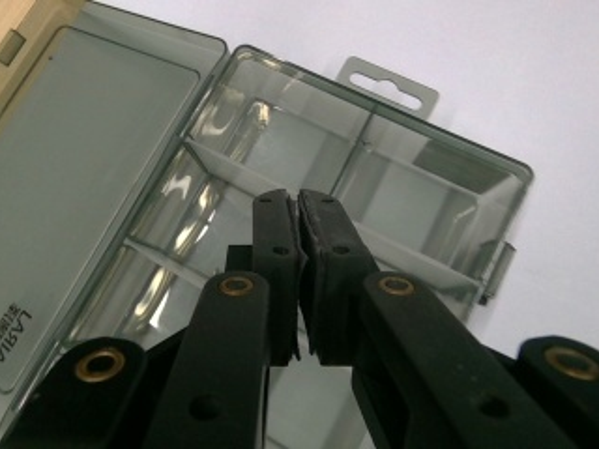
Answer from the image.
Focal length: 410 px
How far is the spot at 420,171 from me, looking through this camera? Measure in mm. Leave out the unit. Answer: 199
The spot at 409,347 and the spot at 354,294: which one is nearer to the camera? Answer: spot at 409,347
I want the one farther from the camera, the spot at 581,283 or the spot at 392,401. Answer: spot at 581,283
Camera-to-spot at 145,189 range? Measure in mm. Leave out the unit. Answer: 164
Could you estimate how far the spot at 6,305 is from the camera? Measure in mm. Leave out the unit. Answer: 179
